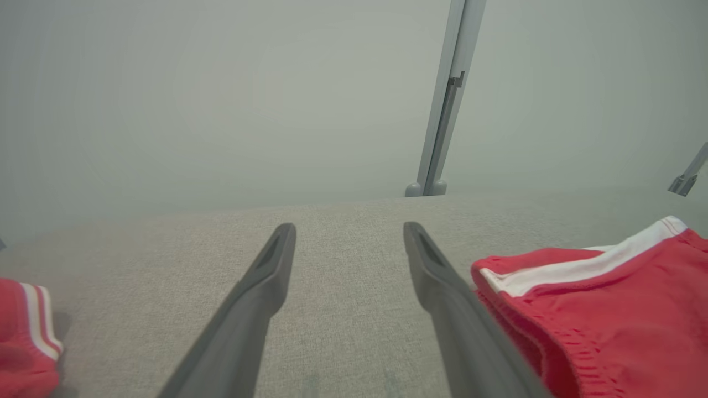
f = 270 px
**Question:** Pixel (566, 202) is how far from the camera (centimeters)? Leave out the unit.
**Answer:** 40.1

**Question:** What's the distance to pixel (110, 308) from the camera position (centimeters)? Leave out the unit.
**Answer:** 20.9

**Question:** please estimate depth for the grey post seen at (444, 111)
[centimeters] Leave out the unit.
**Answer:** 62.7

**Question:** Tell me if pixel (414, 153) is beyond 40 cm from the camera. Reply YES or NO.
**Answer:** YES

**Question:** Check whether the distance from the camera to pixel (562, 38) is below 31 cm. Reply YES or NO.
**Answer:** NO

